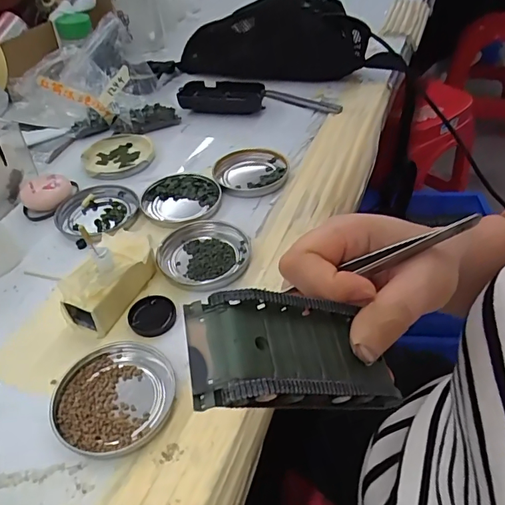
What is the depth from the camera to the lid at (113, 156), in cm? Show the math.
Edges: (83, 167), (153, 145)
Real span across the view ~ 8.5 cm
Span in pixels = sqrt((153 - 83)**2 + (167 - 145)**2) = 73 px
Focal length ~ 460 px
Distance = focal length * real span / span in pixels = 460 * 8.5 / 73 = 53.6 cm
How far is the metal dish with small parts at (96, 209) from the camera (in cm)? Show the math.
Edges: (57, 228), (137, 195)
Real span across the view ~ 8.7 cm
Span in pixels = sqrt((137 - 57)**2 + (228 - 195)**2) = 87 px
Distance = focal length * real span / span in pixels = 460 * 8.7 / 87 = 46.0 cm
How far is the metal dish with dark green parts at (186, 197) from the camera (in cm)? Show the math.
Edges: (141, 209), (221, 188)
Real span across the view ~ 8.2 cm
Span in pixels = sqrt((221 - 141)**2 + (209 - 188)**2) = 83 px
Distance = focal length * real span / span in pixels = 460 * 8.2 / 83 = 45.4 cm
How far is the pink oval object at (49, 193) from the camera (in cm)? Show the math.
Edges: (19, 192), (72, 192)
Real span across the view ~ 5.4 cm
Span in pixels = 72 - 19 = 53 px
Distance = focal length * real span / span in pixels = 460 * 5.4 / 53 = 46.9 cm
